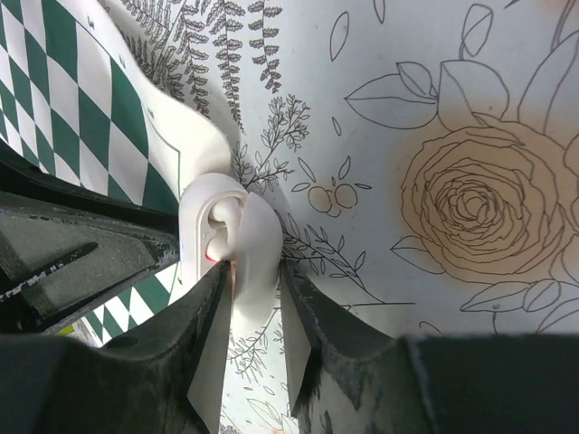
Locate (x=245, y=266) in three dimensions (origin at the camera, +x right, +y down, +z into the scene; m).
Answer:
(-0.017, 0.018, 0.145)

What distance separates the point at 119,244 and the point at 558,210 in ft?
0.491

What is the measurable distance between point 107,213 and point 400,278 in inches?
5.07

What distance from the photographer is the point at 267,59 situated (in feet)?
0.414

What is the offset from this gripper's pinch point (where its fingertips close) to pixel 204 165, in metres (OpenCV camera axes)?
(-0.021, -0.041, 0.009)

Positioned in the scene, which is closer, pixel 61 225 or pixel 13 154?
pixel 61 225

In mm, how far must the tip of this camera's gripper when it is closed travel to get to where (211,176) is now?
39

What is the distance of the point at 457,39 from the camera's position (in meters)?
0.091

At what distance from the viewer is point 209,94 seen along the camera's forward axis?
149 mm

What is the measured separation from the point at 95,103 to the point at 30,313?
0.388 feet

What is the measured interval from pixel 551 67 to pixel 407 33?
31mm

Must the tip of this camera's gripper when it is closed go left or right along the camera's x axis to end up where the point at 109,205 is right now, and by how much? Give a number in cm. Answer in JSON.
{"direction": "left", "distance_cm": 7.0}

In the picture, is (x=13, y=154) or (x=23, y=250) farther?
(x=13, y=154)

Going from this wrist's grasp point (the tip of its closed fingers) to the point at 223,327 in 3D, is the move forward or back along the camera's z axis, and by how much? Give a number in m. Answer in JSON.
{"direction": "back", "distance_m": 0.023}

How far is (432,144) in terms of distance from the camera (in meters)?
0.102

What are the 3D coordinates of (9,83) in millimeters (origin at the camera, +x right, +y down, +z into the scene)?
(-230, -110, 302)

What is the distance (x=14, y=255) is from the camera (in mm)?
152

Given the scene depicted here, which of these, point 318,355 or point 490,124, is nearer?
point 318,355

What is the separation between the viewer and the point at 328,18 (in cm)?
10.8

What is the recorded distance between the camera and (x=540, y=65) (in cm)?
8.3

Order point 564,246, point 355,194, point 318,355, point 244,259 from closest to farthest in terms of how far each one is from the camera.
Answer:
point 318,355 → point 564,246 → point 355,194 → point 244,259

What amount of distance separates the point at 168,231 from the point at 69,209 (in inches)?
1.65

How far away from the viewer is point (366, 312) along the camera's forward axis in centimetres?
13.5

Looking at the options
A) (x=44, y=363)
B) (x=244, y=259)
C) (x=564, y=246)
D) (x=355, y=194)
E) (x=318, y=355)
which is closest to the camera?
(x=44, y=363)

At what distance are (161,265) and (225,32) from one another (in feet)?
0.322

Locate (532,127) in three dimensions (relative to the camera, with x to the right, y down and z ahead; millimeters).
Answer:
(52, -19, 87)

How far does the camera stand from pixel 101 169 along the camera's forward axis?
23.4 centimetres
